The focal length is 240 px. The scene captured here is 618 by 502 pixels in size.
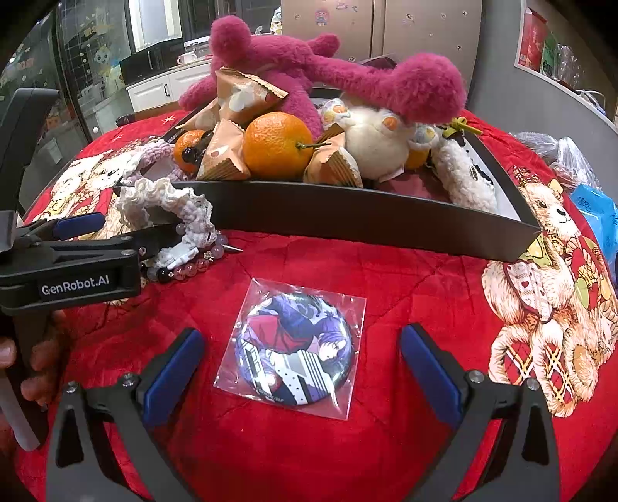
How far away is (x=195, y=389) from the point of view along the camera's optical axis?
92 millimetres

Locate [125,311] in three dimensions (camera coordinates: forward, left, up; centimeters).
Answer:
(11.5, 11.0, -3.3)

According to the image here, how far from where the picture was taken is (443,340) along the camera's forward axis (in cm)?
10.2

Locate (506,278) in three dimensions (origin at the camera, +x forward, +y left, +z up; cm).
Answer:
(12.1, -14.4, -1.4)

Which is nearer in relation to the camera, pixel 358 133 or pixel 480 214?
pixel 480 214

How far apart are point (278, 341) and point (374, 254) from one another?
0.074 meters

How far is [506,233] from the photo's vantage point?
4.29 inches

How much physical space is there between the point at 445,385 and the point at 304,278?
0.087 metres

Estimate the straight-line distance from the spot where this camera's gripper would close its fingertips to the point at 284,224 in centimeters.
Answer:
5.8

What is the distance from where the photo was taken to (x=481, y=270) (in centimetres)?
12.6

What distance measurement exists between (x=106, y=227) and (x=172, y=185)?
0.109 metres

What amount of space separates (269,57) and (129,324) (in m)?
0.209

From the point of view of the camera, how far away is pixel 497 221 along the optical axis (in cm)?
10.4

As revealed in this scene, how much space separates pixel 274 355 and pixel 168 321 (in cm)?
6.3

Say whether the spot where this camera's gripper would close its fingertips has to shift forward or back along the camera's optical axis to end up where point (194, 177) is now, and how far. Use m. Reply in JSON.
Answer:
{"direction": "forward", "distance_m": 0.045}

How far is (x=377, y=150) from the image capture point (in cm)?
12.8

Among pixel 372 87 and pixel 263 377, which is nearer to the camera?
pixel 263 377

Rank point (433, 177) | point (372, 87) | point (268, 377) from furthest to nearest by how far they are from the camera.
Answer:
1. point (433, 177)
2. point (372, 87)
3. point (268, 377)

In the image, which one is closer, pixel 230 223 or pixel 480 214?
pixel 480 214

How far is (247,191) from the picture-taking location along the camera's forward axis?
0.397 feet

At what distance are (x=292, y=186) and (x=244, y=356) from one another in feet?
0.279

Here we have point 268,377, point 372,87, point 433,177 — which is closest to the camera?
point 268,377

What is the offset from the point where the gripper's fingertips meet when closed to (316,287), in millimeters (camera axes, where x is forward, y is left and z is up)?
(-6, -6, 21)

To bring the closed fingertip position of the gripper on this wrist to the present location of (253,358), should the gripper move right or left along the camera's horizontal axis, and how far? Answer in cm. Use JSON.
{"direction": "left", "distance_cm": 2.4}

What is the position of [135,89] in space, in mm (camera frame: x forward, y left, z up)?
(1130, 1294, 1305)

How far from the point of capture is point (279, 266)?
0.132m

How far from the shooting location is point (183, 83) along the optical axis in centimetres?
116.2
